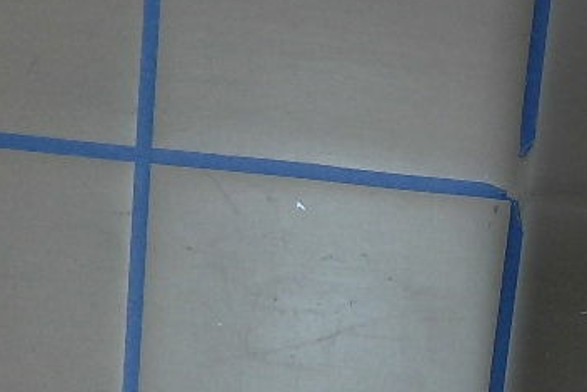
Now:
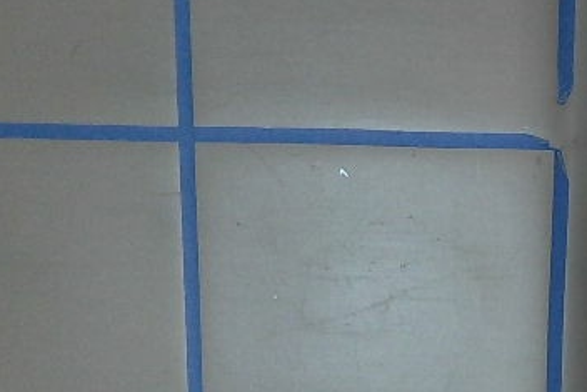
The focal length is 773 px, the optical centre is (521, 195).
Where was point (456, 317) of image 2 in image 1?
[401, 356]
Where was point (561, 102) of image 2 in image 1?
[521, 155]
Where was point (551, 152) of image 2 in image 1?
[508, 202]
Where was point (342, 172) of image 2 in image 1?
[299, 205]
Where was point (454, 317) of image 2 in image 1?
[399, 356]
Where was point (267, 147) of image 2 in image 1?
[225, 175]
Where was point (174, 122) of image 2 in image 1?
[131, 142]
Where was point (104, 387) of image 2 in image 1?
out of view
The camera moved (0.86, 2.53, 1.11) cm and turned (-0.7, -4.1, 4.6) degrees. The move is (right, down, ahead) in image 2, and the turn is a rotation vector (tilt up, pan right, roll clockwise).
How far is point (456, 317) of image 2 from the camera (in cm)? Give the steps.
Match in image 1: (401, 356)
Lens distortion: small
Corrected for the turn = (401, 356) rotated by (0.7, 4.1, -4.6) degrees = (470, 352)
Parallax in y = 352 - 317 = 35 px
Pixels from centre = 352 - 195 = 157 px
Depth = (focal length × move down - pixels from centre × move ahead) / parallax = (773 × 2.53 - 157 × 1.11) / 35 = (1955.69 - 174.27) / 35 = 1781.42 / 35 = 50.9 cm
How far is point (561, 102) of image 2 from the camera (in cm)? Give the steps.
Match in image 1: (521, 155)
Lens distortion: small
Corrected for the turn = (521, 155) rotated by (0.7, 4.1, -4.6) degrees = (573, 143)
Parallax in y = 143 - 102 = 41 px
Pixels from centre = 143 - 195 = -52 px
Depth = (focal length × move down - pixels from centre × move ahead) / parallax = (773 × 2.53 - (-52) × 1.11) / 41 = (1955.69 - (-57.72)) / 41 = 2013.41 / 41 = 49.1 cm
